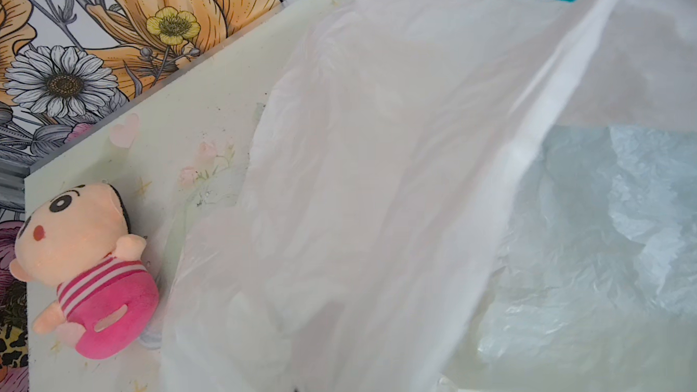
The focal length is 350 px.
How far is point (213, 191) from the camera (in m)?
0.420
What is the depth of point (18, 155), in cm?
53.8
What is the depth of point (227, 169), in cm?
42.4
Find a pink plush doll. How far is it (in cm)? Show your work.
Pixel: (79, 249)
Endpoints: (55, 197), (116, 353)
Size in the image = √((116 − 55)² + (353 − 197)²) = 168 px
Real size ≈ 16.6 cm
Distance = focal length × real size / size in the image = 350 × 16.6 / 168 = 34.6 cm
